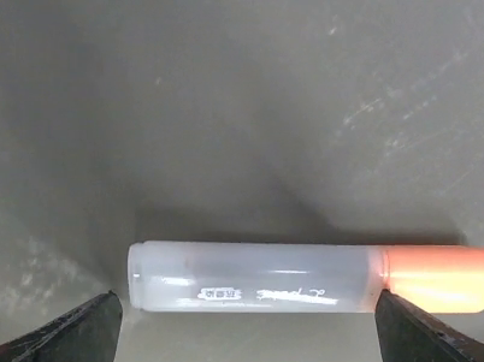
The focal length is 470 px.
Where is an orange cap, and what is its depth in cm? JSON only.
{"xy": [443, 278], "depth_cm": 15.3}
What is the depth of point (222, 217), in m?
0.15
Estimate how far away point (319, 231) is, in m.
0.15
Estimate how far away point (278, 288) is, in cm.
14.8
